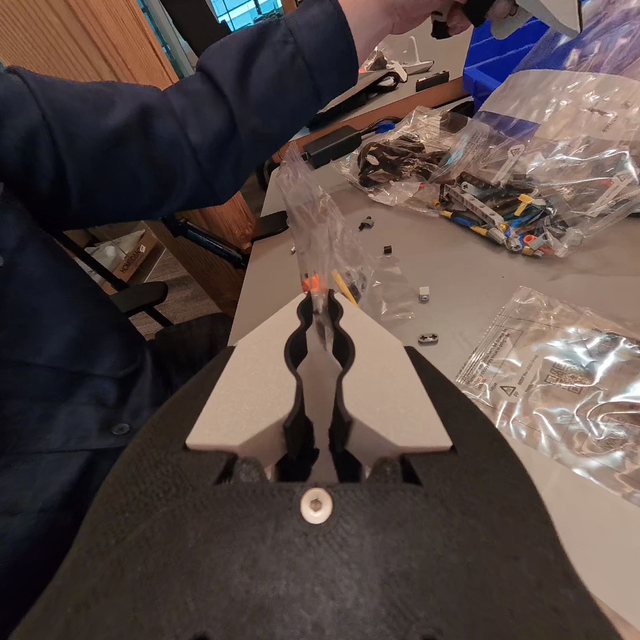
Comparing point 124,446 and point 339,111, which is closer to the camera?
point 124,446

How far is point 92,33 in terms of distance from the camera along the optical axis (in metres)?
0.376

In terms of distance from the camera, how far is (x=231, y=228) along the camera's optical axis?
624mm

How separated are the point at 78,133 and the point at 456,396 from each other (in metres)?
0.400

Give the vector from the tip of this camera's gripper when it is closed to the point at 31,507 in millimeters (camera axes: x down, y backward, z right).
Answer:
(159, -54, -222)

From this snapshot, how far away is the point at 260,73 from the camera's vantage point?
29.7 cm

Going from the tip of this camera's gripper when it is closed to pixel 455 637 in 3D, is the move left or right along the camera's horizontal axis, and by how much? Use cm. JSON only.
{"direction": "right", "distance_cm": 1.8}

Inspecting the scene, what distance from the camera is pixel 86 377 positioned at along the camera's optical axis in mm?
265

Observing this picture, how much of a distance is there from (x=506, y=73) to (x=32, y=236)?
692 millimetres

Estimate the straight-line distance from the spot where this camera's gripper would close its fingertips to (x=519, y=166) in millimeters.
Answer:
254

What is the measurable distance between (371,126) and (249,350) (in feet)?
1.939

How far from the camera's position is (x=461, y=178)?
289mm

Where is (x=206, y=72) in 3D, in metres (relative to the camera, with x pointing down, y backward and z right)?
(-0.278, -0.302, -0.128)

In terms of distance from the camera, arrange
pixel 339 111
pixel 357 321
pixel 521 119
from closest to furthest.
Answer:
1. pixel 357 321
2. pixel 521 119
3. pixel 339 111

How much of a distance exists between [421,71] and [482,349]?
26.97 inches

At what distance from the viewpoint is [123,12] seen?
41.9 centimetres

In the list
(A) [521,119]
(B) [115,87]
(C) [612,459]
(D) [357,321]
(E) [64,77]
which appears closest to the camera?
(D) [357,321]

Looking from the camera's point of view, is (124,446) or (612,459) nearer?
(612,459)

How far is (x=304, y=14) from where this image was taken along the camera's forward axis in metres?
0.280

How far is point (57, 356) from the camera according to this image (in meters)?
0.249

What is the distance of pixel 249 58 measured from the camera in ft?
0.956

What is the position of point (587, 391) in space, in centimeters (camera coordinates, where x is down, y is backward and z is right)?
(4.0, -15.0, 15.0)

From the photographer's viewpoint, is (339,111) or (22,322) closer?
(22,322)

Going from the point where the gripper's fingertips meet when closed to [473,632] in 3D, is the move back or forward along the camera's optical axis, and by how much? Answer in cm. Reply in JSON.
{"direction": "back", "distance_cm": 11.6}

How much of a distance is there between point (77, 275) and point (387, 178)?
39.1 cm

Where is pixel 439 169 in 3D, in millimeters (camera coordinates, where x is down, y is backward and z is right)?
(-181, -324, 144)

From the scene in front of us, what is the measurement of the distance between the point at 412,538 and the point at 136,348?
379 mm
